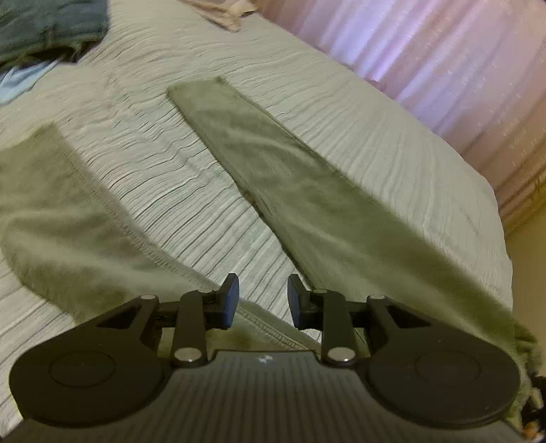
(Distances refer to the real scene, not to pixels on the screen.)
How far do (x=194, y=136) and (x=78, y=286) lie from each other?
0.280m

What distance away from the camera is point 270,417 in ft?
0.135

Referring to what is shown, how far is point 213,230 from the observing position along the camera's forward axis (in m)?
0.312

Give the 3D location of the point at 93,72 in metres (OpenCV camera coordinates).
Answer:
(-0.356, -0.297, 0.366)

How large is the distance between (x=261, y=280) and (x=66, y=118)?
1.261 ft

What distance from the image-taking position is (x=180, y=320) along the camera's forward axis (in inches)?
3.05

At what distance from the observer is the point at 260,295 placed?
28.9 cm

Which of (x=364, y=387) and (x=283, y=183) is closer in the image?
(x=364, y=387)

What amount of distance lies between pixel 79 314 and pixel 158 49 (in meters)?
0.575

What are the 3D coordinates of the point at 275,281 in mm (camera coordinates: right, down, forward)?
(4, 72, 307)

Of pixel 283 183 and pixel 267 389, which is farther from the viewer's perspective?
pixel 283 183

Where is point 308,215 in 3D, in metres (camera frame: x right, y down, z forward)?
(0.052, -0.009, 0.388)

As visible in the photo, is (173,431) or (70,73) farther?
(70,73)

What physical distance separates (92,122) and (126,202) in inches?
6.65

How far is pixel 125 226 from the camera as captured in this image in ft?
0.843

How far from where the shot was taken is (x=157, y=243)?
27.2cm

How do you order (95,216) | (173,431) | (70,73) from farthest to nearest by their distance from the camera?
1. (70,73)
2. (95,216)
3. (173,431)

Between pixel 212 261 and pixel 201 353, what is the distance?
0.235 meters

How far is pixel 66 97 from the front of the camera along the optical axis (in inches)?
12.17

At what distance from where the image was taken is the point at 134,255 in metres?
0.244

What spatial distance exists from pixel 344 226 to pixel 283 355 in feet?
1.175

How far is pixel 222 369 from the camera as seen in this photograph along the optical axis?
5.5 centimetres

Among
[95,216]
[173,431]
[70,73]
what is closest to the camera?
[173,431]
